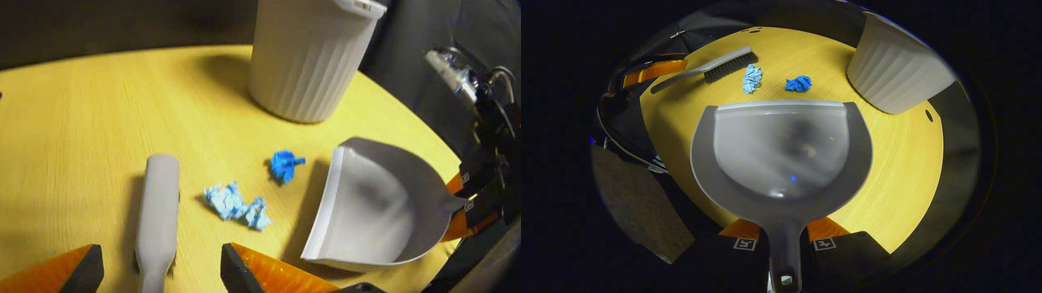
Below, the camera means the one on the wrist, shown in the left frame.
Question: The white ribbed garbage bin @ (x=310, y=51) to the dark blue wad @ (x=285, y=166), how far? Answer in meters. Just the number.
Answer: 0.187

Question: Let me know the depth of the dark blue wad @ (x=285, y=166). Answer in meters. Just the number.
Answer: 0.345

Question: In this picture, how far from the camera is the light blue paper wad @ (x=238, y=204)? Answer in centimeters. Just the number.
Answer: 27.9

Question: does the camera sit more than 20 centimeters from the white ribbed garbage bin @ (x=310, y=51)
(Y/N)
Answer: Y.

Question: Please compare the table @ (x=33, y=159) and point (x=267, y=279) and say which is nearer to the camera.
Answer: point (x=267, y=279)

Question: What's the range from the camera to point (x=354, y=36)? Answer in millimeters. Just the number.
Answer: 332

